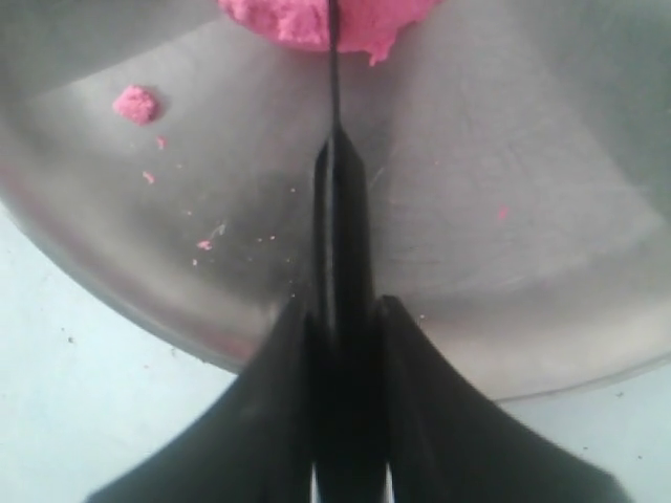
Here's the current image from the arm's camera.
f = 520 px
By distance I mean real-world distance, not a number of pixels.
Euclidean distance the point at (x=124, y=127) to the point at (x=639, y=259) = 0.144 meters
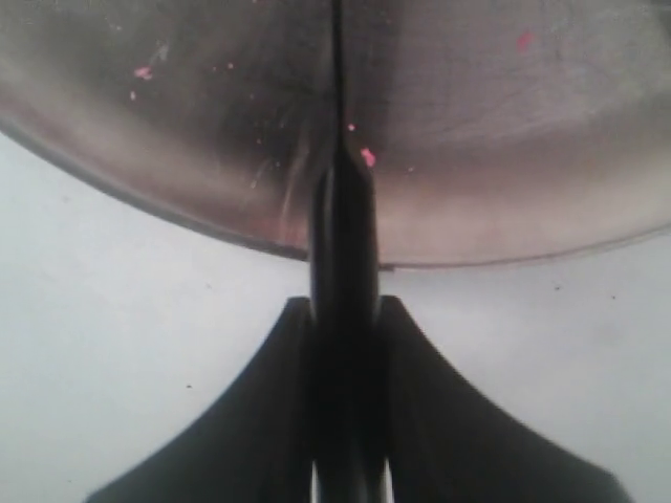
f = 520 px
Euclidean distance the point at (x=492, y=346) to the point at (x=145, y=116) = 0.124 meters
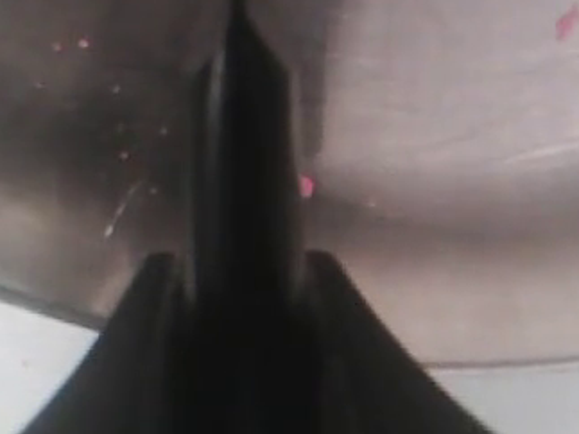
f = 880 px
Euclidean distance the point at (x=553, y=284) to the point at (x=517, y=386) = 0.040 meters
